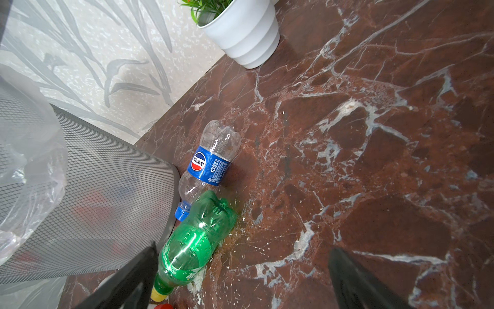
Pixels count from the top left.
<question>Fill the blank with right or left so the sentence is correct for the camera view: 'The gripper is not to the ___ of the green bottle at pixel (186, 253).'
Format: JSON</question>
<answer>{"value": "left"}</answer>
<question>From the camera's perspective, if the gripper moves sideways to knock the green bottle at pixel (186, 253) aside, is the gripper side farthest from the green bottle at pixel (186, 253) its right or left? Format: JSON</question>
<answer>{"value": "right"}</answer>
